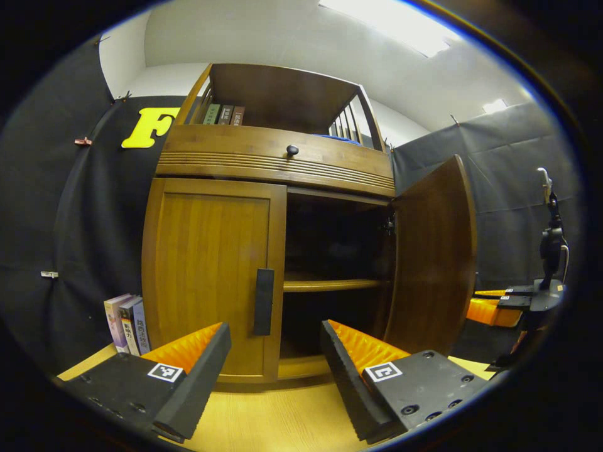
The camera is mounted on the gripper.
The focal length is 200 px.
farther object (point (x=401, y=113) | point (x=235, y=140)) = Point (x=401, y=113)
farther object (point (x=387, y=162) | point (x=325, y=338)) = Point (x=387, y=162)
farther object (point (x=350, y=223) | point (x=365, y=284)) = Point (x=350, y=223)
